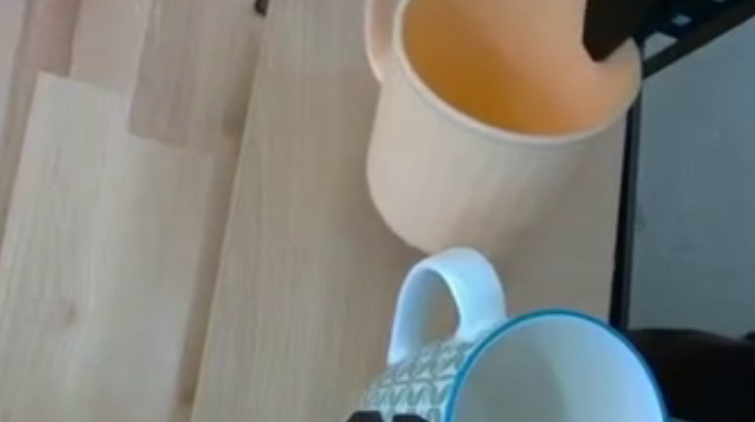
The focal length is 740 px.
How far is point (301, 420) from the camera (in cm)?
31.6
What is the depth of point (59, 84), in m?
0.340
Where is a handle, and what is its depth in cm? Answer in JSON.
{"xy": [455, 267], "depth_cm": 24.1}
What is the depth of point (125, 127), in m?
0.348
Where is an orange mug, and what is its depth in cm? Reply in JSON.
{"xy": [500, 98], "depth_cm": 28.4}
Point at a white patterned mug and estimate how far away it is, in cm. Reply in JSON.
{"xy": [534, 387], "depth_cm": 28.0}
